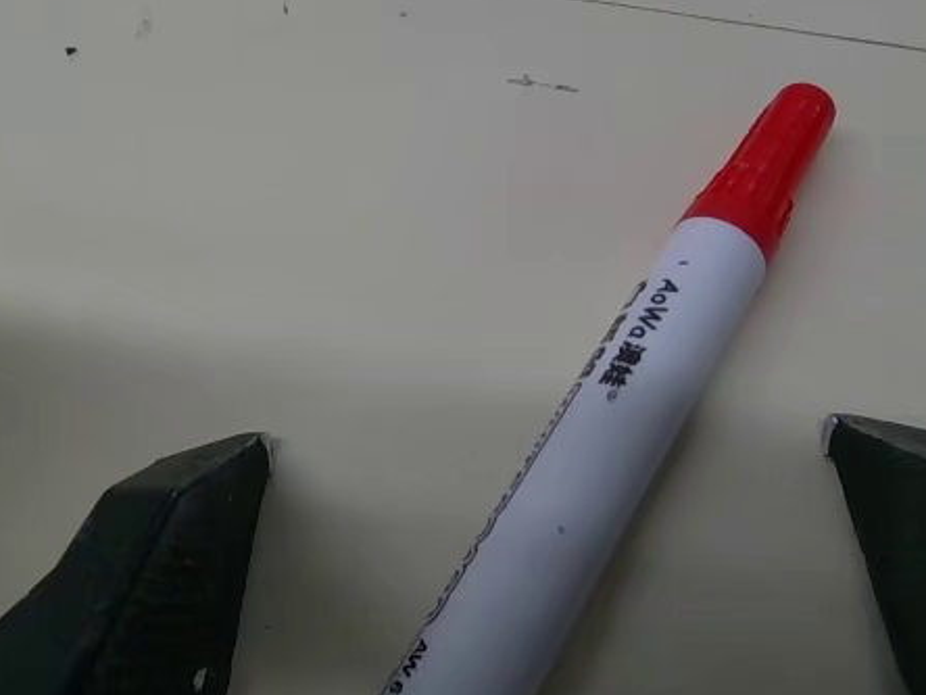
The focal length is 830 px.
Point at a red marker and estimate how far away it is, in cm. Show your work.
Location: (620, 430)
Edges: (526, 463), (629, 522)
Size in pixels = √((629 − 526)² + (522 − 463)²) = 119 px
Real size ≈ 1.3 cm
Depth = focal length × real size ÷ size in pixels = 830 × 1.3 ÷ 119 = 9.1 cm
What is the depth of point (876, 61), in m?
0.132
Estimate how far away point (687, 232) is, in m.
0.105
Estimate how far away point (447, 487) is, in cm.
10.1
